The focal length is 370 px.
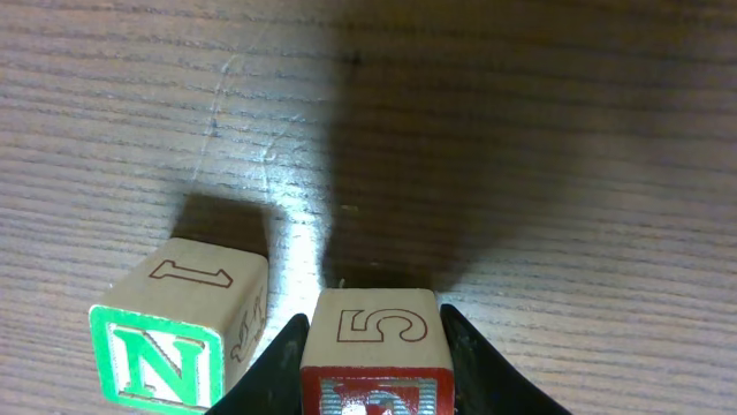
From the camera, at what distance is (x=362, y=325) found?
8.4cm

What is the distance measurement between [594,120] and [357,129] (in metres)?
0.054

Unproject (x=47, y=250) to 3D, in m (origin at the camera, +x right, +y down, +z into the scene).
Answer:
(-0.096, 0.014, 0.112)

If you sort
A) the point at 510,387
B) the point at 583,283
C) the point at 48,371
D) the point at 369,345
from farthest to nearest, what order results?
the point at 48,371 → the point at 583,283 → the point at 369,345 → the point at 510,387

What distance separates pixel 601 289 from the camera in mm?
100

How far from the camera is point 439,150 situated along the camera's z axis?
8.9 centimetres

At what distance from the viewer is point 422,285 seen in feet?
0.342

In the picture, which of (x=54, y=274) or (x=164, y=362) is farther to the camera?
(x=54, y=274)

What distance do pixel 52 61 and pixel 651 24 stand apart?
13.5cm

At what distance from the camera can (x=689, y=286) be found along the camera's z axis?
9.7 centimetres

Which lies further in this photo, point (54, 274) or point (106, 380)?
point (54, 274)

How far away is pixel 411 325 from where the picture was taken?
3.29 inches

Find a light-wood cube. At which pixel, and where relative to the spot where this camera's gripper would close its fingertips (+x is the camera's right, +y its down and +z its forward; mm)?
(374, 326), offset (2, -8, -11)

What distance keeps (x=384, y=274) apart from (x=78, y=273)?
0.308 feet

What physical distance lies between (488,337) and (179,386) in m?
0.083

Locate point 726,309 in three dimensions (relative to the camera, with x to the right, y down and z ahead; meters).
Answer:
(0.096, 0.028, 0.098)

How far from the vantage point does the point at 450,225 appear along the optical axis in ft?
0.316

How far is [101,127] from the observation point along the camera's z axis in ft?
0.311
